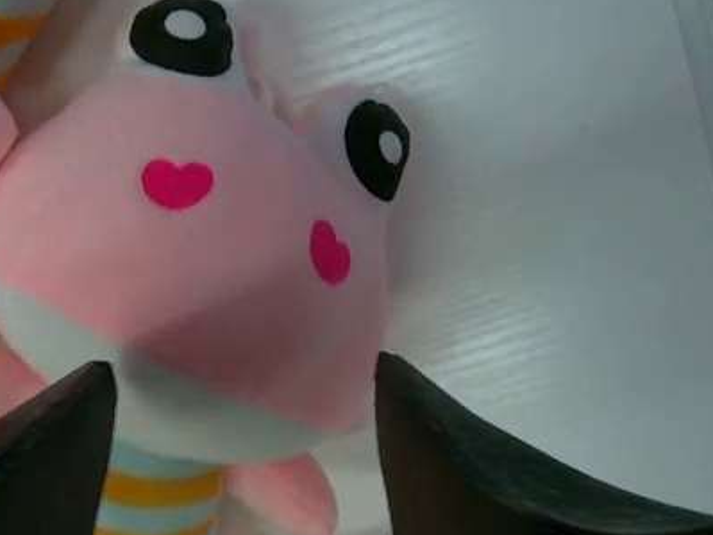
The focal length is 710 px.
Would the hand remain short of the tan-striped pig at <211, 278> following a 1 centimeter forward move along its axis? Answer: yep
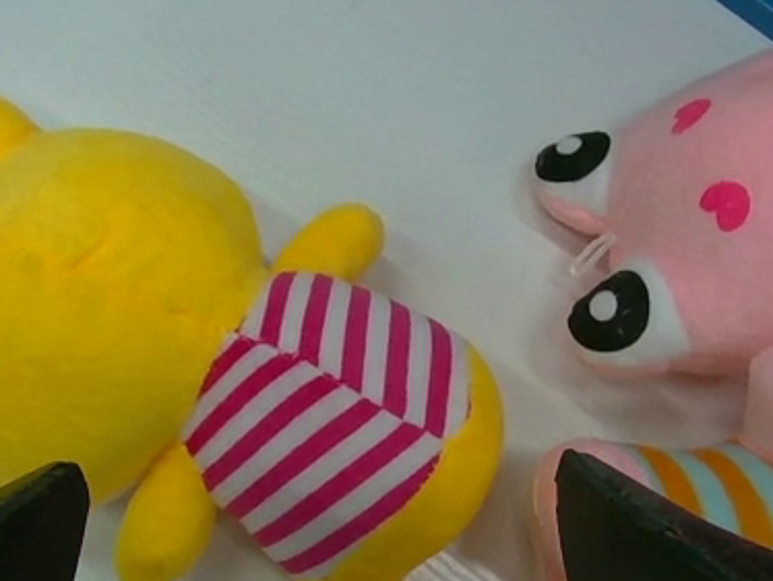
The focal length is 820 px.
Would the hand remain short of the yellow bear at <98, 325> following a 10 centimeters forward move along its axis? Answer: nope
